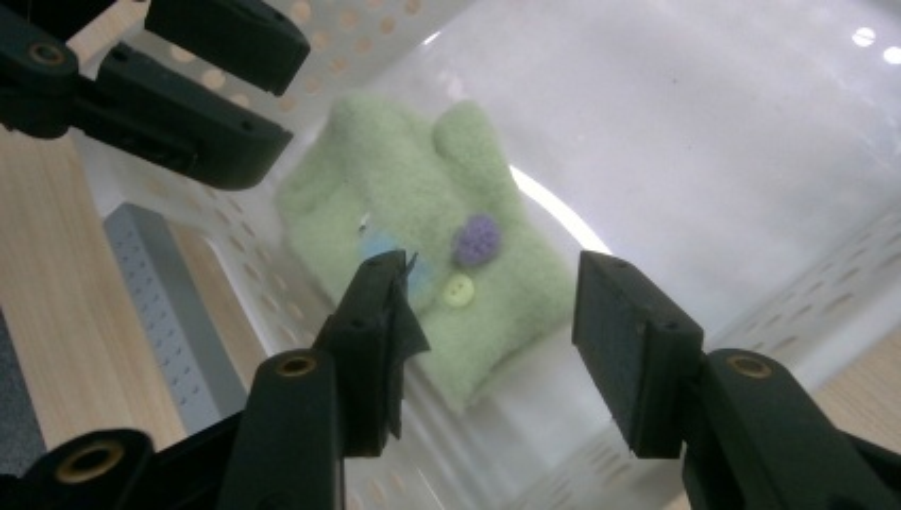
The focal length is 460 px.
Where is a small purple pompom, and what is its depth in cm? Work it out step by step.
Location: (477, 243)
Endpoints: (457, 261), (494, 224)
Apparent span = √((494 - 457)² + (261 - 224)²) = 52 px
Real span ≈ 1.7 cm
Depth = focal length × real span / apparent span = 460 × 1.7 / 52 = 15.0 cm
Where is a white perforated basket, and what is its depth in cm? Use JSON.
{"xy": [695, 115], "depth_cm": 19.1}
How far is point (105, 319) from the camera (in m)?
0.232
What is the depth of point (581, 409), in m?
0.168
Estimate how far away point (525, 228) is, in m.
0.157
